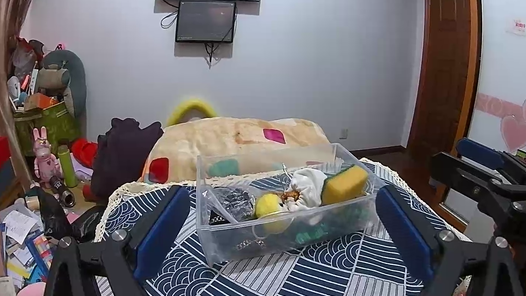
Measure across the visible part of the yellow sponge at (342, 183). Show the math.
Actual size ≈ 3.6 cm
Edge pixels: (339, 172), (348, 200)
Size in the image = sqrt((348 - 339)^2 + (200 - 172)^2) = 29 px
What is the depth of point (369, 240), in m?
0.274
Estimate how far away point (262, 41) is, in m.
1.535
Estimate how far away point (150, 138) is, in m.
0.739
